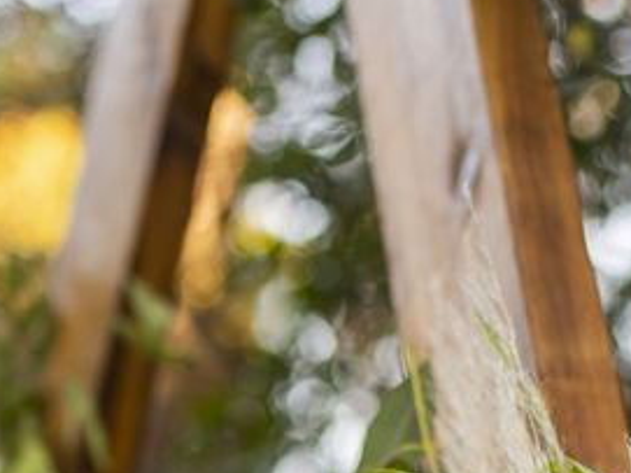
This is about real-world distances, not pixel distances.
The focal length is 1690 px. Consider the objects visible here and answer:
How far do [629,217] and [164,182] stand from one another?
0.65m

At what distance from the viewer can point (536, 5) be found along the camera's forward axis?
1.23 metres

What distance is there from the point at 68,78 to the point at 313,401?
95 cm

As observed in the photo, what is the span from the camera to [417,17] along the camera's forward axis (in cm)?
127

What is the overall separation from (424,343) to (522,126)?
7.7 inches

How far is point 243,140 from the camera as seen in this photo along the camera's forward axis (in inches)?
103

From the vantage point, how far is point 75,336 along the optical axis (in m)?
2.00

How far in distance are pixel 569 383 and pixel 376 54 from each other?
349mm

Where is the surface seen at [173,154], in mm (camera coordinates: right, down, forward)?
(-161, -92, 1910)

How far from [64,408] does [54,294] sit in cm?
14

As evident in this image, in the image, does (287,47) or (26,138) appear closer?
(287,47)

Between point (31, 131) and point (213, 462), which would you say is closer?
point (213, 462)

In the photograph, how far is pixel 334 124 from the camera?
2.07 m

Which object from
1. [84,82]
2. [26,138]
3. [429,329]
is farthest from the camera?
[26,138]

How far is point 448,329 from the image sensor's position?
118 cm

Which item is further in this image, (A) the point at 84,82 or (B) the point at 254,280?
(A) the point at 84,82

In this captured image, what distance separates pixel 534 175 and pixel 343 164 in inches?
37.3

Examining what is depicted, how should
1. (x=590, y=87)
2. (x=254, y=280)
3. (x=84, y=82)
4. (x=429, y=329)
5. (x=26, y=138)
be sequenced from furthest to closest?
(x=26, y=138)
(x=84, y=82)
(x=254, y=280)
(x=590, y=87)
(x=429, y=329)

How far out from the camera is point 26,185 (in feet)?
16.0

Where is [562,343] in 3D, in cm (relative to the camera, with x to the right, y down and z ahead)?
(16, 7, 113)

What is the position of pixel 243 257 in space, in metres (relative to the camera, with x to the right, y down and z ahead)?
(-0.10, 0.03, 2.43)

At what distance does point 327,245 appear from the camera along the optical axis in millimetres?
2249

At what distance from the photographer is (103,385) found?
2006mm
